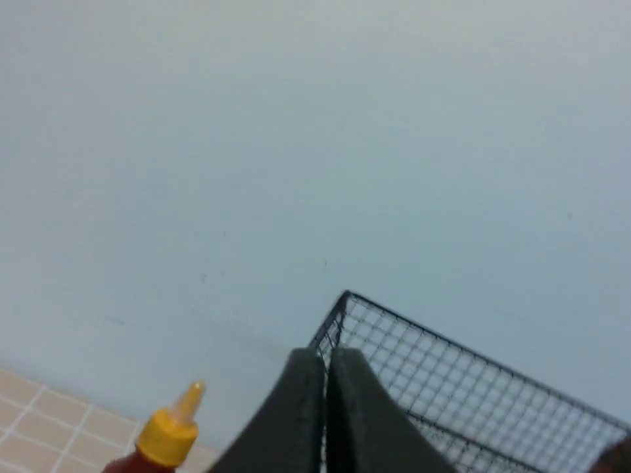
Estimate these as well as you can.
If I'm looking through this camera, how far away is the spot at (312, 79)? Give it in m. 0.531 m
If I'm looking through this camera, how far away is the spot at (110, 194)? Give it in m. 0.545 m
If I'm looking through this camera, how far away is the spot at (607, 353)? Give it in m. 0.627 m
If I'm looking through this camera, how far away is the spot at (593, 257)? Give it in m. 0.596 m
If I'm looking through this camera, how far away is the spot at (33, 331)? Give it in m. 0.569 m
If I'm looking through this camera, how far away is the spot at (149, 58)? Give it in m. 0.517 m
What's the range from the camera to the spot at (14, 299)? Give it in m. 0.560 m
